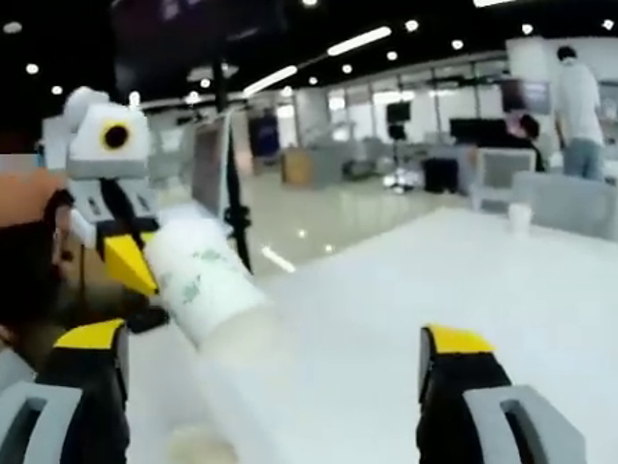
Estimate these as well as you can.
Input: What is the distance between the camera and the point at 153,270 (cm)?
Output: approx. 17.5 centimetres
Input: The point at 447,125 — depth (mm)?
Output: approx. 4705 millimetres
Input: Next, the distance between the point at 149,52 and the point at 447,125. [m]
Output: approx. 5.297 metres
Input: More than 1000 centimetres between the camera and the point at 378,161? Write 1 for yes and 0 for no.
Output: 0
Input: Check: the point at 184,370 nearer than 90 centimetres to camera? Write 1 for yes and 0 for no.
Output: 1
